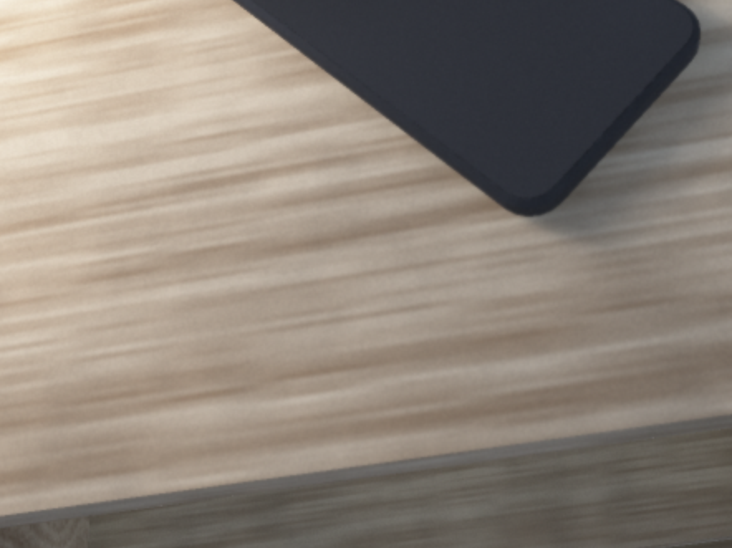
Q1. Estimate the distance from the camera to the phone at (443, 5). [m] Return JSON.
A1. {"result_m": 0.263}

Q2. What's the depth to the spot at pixel (247, 421), in m? Return JSON.
A2. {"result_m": 0.243}

Q3. Not the pixel distance, the real one: how far is the spot at pixel (583, 47) from the phone at (443, 5), in m? Return JSON.
A3. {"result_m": 0.041}

Q4. At what distance from the camera does the spot at pixel (33, 206) appear, in m? Return JSON.
A4. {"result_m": 0.283}

